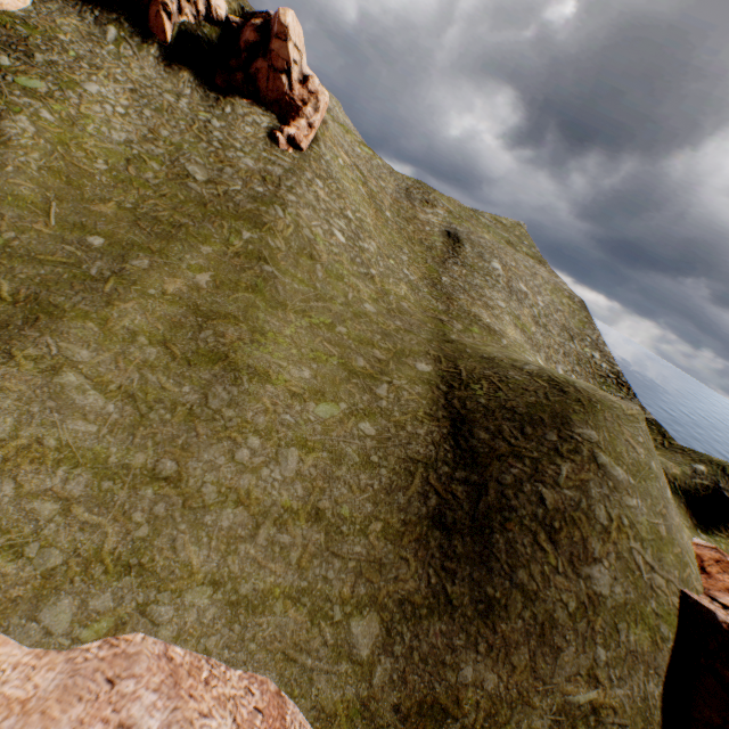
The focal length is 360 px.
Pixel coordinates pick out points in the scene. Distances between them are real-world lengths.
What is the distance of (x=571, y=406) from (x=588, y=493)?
5.15m

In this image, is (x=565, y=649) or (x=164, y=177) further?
(x=164, y=177)

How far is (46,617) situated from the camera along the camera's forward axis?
1098cm

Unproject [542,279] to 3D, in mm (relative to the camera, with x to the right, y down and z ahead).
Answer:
(26272, -12506, 53719)

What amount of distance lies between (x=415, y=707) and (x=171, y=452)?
13.4 metres

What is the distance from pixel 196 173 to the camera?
2764 centimetres

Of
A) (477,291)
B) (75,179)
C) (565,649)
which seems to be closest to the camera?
(565,649)

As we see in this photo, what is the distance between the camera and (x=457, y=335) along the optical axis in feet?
102

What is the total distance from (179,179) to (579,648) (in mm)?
35642

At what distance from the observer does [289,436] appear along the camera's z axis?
18000mm

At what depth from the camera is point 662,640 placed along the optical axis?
1666 centimetres

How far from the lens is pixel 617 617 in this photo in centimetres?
1606

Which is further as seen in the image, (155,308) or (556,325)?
(556,325)

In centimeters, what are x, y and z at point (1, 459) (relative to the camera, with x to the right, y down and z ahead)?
(-1250, 328, 1255)

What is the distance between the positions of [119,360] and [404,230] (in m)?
36.4

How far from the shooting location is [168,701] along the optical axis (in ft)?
34.4

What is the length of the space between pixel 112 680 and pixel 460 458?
1578 centimetres

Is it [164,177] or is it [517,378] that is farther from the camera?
[164,177]

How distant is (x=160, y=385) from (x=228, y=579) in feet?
29.0

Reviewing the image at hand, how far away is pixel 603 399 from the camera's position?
2242cm

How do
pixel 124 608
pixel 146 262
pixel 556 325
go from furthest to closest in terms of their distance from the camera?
pixel 556 325, pixel 146 262, pixel 124 608

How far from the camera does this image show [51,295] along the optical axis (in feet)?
56.3

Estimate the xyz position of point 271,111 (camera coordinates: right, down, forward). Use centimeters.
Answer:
(-938, -2562, 3684)
